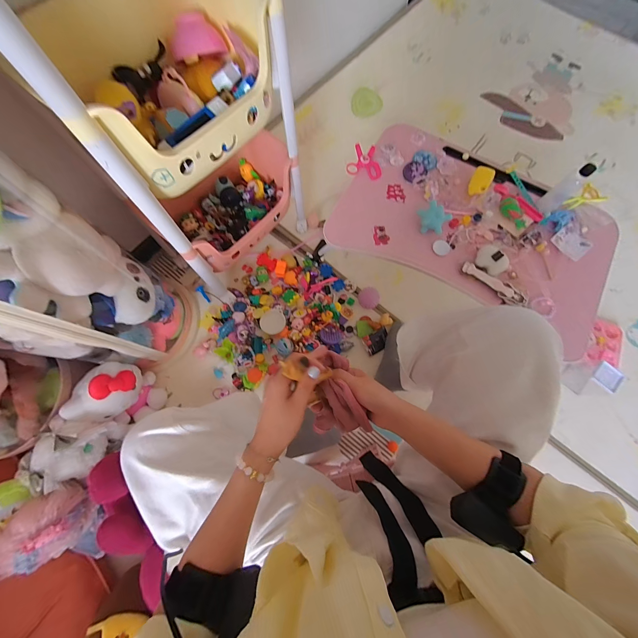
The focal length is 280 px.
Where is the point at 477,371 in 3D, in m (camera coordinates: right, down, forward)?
(0.230, 0.076, 0.412)

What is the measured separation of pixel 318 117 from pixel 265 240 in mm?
508

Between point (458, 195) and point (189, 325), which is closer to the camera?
point (458, 195)

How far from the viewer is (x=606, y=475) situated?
74.2 cm

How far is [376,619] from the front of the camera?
21.6 centimetres

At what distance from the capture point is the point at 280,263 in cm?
86.3

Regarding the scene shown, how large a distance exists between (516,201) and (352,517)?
2.338 ft

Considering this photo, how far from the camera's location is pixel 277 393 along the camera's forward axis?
1.140 feet

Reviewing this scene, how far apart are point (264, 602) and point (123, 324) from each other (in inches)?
21.87

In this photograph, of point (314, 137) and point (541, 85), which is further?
point (541, 85)

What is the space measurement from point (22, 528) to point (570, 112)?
1953mm

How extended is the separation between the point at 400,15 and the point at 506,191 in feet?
3.309

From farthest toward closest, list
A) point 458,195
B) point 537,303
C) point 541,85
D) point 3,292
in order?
point 541,85 > point 458,195 > point 537,303 > point 3,292

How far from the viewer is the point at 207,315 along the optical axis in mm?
849

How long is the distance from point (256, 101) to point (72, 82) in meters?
0.297

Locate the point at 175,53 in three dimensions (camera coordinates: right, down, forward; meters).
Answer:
(-0.267, -0.495, 0.529)

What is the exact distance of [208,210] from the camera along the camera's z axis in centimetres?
80.8

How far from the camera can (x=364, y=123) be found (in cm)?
104.1

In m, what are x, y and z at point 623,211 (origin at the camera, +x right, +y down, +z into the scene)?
(1.032, -0.365, 0.963)

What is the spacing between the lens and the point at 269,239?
0.926 metres

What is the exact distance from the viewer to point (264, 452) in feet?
1.088

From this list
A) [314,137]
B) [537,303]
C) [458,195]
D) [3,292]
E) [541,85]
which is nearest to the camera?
[3,292]

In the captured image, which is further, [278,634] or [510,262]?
[510,262]
